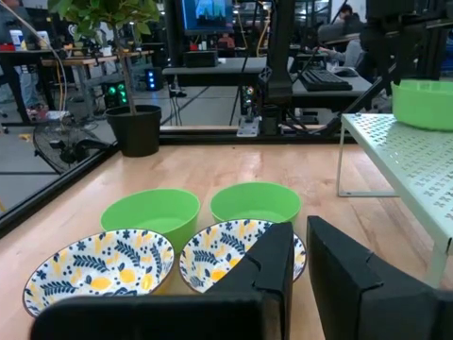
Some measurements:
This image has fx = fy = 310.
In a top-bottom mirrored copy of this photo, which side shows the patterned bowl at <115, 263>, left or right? left
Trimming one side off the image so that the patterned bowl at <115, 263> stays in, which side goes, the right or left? right
